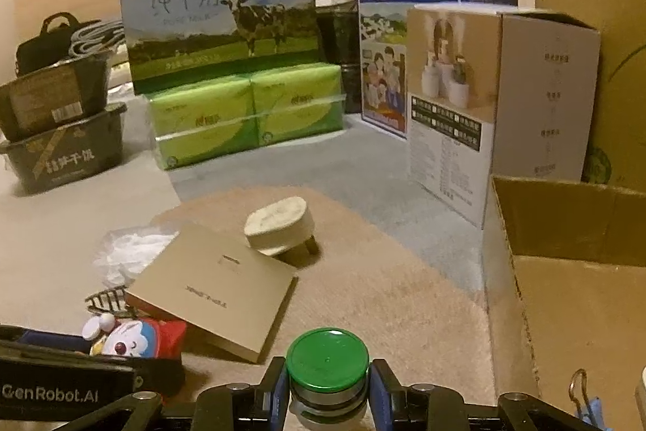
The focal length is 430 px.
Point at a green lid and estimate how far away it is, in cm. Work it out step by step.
Location: (328, 359)
Opposite edges: (286, 360), (368, 360)
Size in the image = 368 − 286 = 82 px
Actual size ≈ 2.5 cm
Distance from the camera = focal length × actual size / size in the image = 430 × 2.5 / 82 = 13.1 cm
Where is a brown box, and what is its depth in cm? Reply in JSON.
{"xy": [599, 277], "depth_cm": 27.1}
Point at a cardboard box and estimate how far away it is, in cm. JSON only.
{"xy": [501, 83], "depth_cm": 27.2}
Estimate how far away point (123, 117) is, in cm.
53.4
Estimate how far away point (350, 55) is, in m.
0.600
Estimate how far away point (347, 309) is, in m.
0.268
